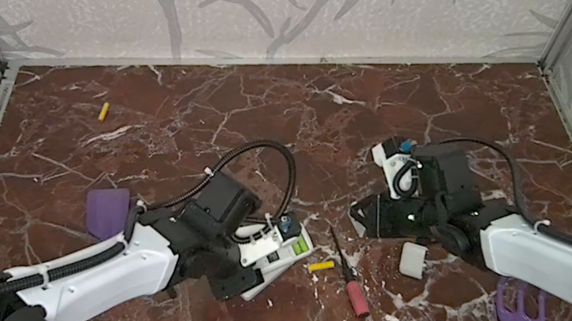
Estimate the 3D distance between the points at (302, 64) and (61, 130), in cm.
51.9
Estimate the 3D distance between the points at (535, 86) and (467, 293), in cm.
52.1
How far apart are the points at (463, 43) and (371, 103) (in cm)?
26.9
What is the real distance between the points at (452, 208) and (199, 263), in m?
0.328
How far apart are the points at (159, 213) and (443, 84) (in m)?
0.777
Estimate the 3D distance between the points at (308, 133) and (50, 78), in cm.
55.9
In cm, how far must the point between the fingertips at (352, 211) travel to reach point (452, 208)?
21.7
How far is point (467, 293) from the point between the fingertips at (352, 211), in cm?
22.6
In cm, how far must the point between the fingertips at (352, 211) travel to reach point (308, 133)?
23.9
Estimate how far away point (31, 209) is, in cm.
102.7
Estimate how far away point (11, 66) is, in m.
1.283
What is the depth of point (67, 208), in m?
1.027
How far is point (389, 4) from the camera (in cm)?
118.9
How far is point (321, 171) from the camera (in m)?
1.073
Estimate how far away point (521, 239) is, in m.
0.615
